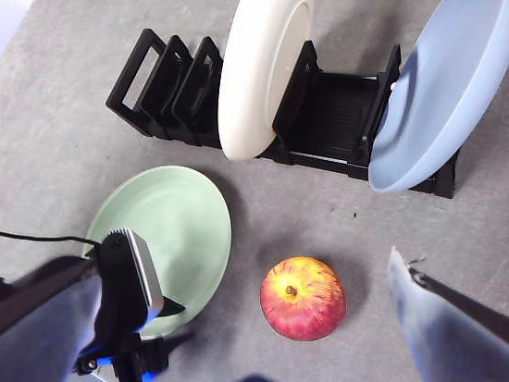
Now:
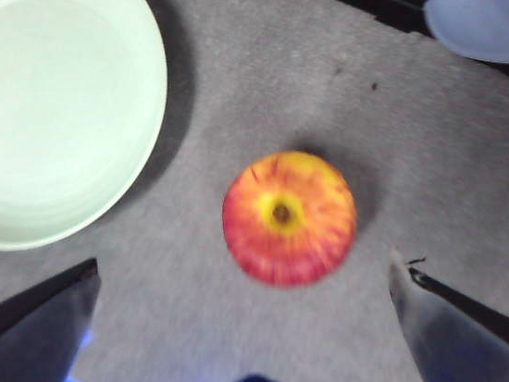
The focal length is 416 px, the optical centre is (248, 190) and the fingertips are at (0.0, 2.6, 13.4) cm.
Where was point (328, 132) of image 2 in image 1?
[330, 246]
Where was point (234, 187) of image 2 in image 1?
[264, 279]
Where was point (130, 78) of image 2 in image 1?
[212, 229]
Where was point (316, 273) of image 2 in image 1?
[312, 323]
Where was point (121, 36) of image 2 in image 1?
[206, 208]
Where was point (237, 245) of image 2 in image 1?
[267, 312]
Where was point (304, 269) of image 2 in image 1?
[305, 321]
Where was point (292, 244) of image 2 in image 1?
[296, 306]
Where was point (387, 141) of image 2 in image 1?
[367, 246]
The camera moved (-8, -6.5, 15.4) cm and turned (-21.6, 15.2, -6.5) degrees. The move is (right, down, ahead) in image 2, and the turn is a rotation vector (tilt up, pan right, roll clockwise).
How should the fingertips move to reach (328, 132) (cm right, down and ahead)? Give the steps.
Same point in image 1: (330, 246)
Lens distortion: small
Corrected for the turn = (330, 246) rotated by (21.6, -15.2, 6.5) degrees = (220, 89)
Disparity in x = 220 - 328 = -108 px
Pixels from centre = 220 - 248 = -28 px
Depth = (focal length * move right - pixels from centre * move ahead) / disparity = (416 * (-8) - (-28) * 15.4) / (-108) = (-3328 - (-431.2)) / (-108) = -2896.8 / (-108) = 26.8 cm
Right of the camera = (x - centre x) * depth / focal length = (328 - 248) * 26.8 / 416 = 5.2 cm
Down from the camera = (y - centre y) * depth / focal length = (132 - 190) * 26.8 / 416 = -3.7 cm
Offset = (right, down, depth) - fingertips = (5.2, -3.7, 26.8) - (0.0, 2.6, 13.4) = (5.2, -6.3, 13.4) cm
Between the fingers? no
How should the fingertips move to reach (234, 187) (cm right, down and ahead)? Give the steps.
Same point in image 1: (264, 279)
Lens distortion: small
Corrected for the turn = (264, 279) rotated by (21.6, -15.2, 6.5) degrees = (150, 115)
Disparity in x = 150 - 234 = -84 px
Pixels from centre = 150 - 248 = -98 px
Depth = (focal length * move right - pixels from centre * move ahead) / disparity = (416 * (-8) - (-98) * 15.4) / (-84) = (-3328 - (-1509.2)) / (-84) = -1818.8 / (-84) = 21.7 cm
Right of the camera = (x - centre x) * depth / focal length = (234 - 248) * 21.7 / 416 = -0.7 cm
Down from the camera = (y - centre y) * depth / focal length = (187 - 190) * 21.7 / 416 = -0.2 cm
Offset = (right, down, depth) - fingertips = (-0.7, -0.2, 21.7) - (0.0, 2.6, 13.4) = (-0.7, -2.8, 8.3) cm
Between the fingers? no
